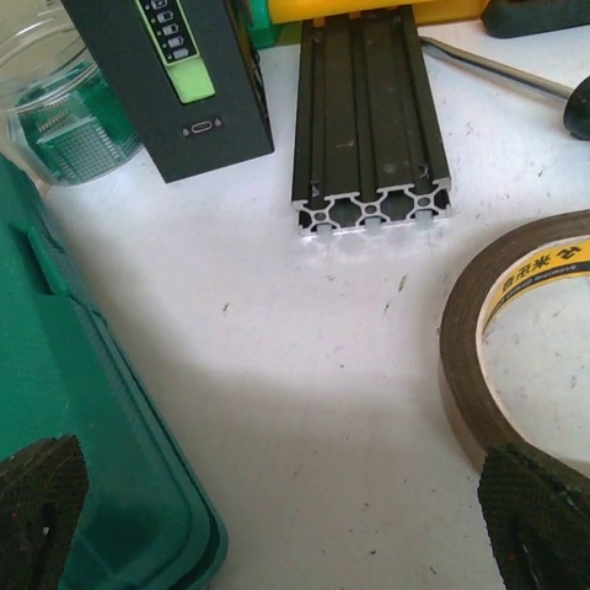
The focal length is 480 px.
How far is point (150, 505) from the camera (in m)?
0.108
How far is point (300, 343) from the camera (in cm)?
17.3
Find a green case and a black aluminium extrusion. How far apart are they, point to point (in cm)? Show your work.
Green case: at (3, 359), depth ~ 14.3 cm
Black aluminium extrusion: at (369, 150), depth ~ 19.6 cm
Difference across the image ~ 14.3 cm
Depth difference = 19.6 - 14.3 = 5.3 cm
Straight-line distance = sqrt(difference across the image**2 + depth difference**2) = sqrt(14.3**2 + 5.3**2) = 15.3 cm
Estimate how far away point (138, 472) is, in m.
0.114
